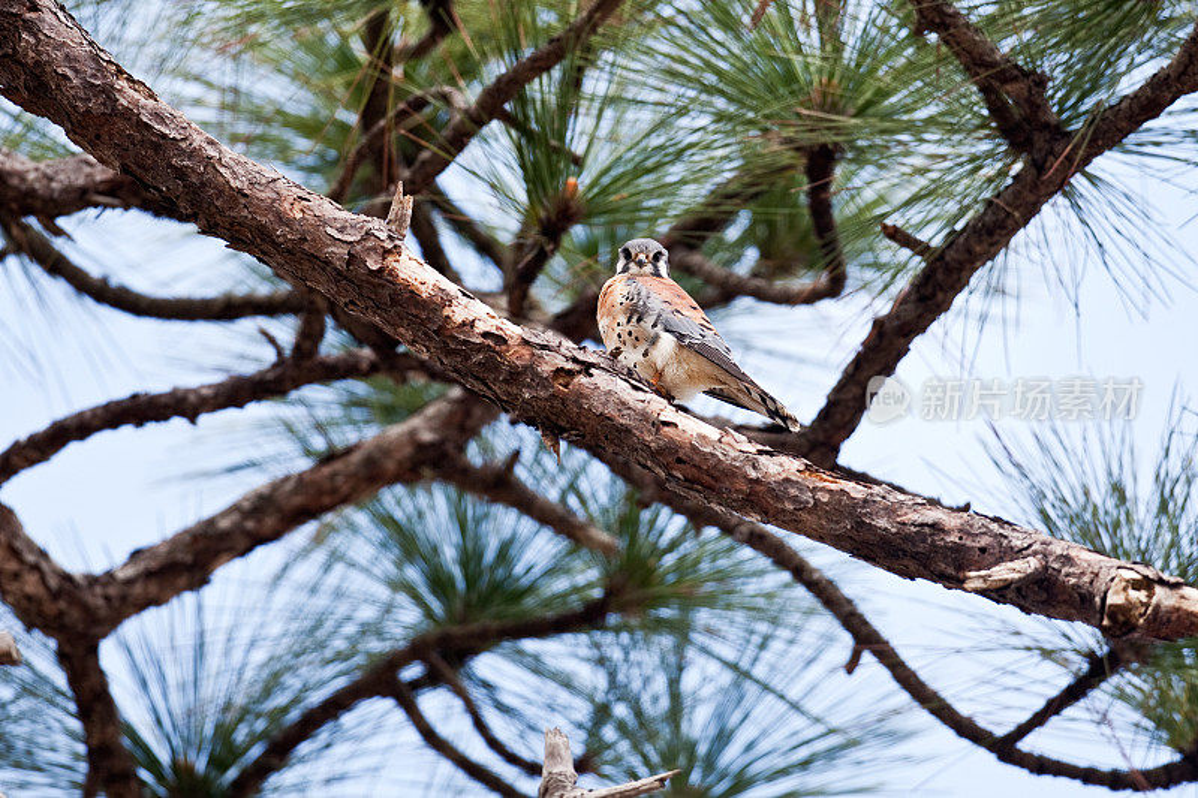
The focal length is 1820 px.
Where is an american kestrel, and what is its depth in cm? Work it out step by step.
Pixel: (673, 336)
Opposite edges: (613, 277), (795, 431)
Apparent size = sqrt((795 - 613)**2 + (431 - 277)**2) = 238 px
Actual size ~ 20.0 cm
Distance = focal length * actual size / apparent size = 1820 * 20.0 / 238 = 152.9 cm
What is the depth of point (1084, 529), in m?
1.602
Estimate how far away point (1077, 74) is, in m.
1.473
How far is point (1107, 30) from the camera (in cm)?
144.8
